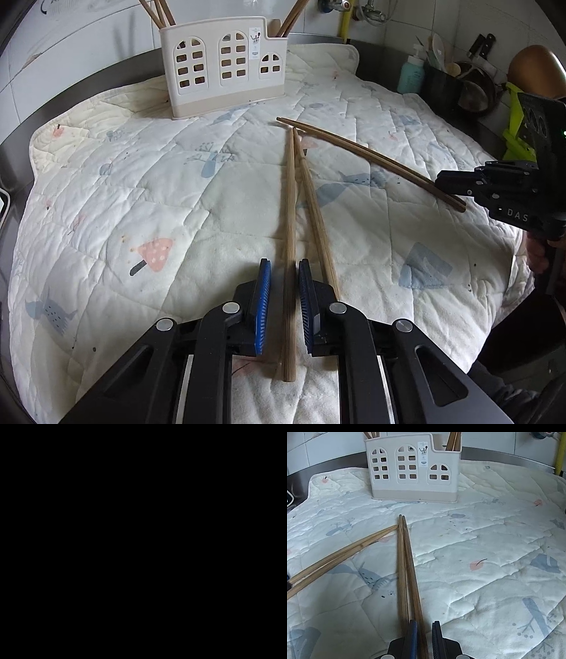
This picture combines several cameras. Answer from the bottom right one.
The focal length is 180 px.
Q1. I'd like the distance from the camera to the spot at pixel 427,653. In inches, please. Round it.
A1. That's 4 inches.

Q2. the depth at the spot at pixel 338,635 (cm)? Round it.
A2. 12 centimetres, roughly.

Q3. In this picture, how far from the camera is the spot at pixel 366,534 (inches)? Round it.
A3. It's about 10 inches away.

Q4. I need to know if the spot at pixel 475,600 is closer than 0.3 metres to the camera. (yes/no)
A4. yes

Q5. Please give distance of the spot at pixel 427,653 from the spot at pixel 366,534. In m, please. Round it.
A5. Somewhere around 0.19 metres.

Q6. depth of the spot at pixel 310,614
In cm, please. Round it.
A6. Close to 13 centimetres.

